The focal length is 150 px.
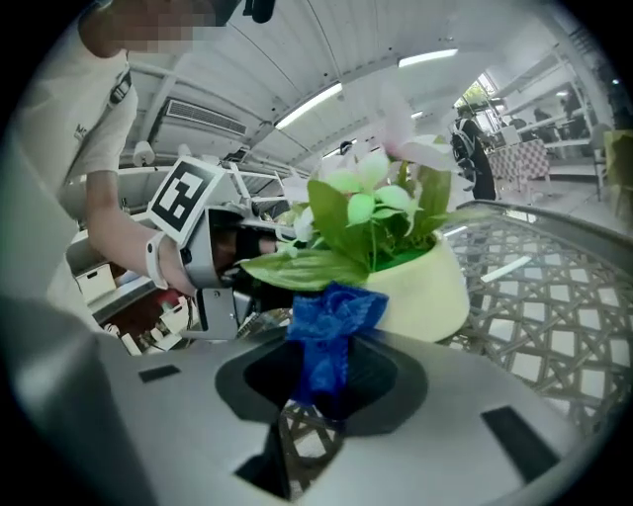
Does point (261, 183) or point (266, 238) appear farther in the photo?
point (261, 183)

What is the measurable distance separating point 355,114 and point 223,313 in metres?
4.445

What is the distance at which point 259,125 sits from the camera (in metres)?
1.725

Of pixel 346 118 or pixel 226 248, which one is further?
pixel 346 118

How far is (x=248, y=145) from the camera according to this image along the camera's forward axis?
2.375 metres

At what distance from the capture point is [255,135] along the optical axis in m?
2.292

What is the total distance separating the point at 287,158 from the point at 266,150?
3.106 feet

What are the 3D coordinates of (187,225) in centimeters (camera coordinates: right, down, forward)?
(-9.6, -1.8, 8.3)

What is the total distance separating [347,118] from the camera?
290.3 centimetres

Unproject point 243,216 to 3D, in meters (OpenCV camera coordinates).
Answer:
(-0.063, -0.028, 0.109)

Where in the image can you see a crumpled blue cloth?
(332,325)

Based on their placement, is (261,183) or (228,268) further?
(261,183)

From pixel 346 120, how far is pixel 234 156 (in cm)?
280.6

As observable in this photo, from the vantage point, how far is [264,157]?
277.1 centimetres

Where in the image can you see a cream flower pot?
(426, 292)

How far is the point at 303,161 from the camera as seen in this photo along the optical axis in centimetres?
402.5

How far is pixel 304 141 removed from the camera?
3.345 meters

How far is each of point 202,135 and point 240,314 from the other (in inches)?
99.05

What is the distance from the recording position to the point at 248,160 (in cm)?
245.9
